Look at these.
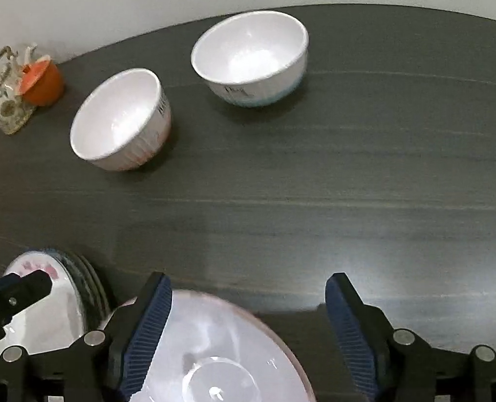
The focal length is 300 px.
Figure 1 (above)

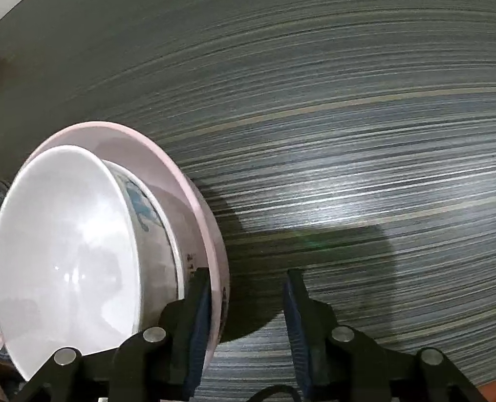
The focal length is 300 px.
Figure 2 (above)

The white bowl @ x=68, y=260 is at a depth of 150 millimeters.
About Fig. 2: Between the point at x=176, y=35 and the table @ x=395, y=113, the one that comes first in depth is the table @ x=395, y=113.
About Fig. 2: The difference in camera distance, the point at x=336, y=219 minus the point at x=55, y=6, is -107 millimeters.
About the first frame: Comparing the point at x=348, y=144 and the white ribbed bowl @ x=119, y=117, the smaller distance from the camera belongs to the point at x=348, y=144.
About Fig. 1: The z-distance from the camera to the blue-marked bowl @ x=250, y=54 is 308 millimeters.
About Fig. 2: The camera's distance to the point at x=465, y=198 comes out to 164 millimeters.
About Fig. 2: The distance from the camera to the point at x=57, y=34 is 275 millimeters.
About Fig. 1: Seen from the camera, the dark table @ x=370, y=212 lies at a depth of 251 millimeters.
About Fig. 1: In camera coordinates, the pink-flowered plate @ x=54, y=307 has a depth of 272 millimeters.
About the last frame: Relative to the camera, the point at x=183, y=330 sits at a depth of 80 millimeters.
